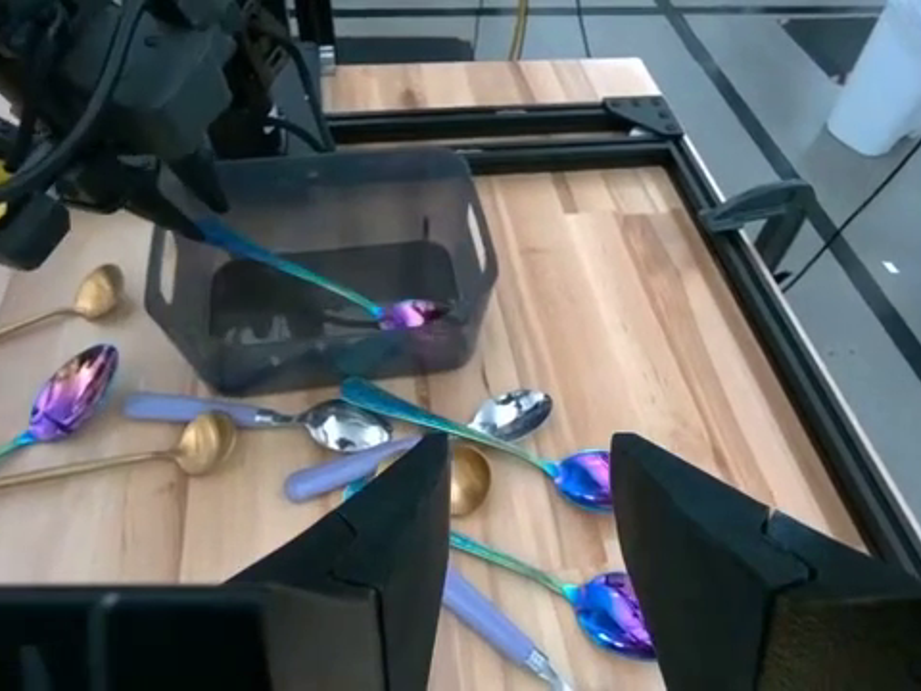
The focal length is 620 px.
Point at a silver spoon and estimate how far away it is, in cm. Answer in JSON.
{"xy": [352, 430], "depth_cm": 38.4}
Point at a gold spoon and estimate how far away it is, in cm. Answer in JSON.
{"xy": [98, 294], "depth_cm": 42.2}
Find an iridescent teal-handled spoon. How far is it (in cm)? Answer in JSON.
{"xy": [576, 473], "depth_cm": 36.8}
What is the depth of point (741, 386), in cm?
43.5
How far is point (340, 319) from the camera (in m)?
0.425
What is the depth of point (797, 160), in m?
2.104
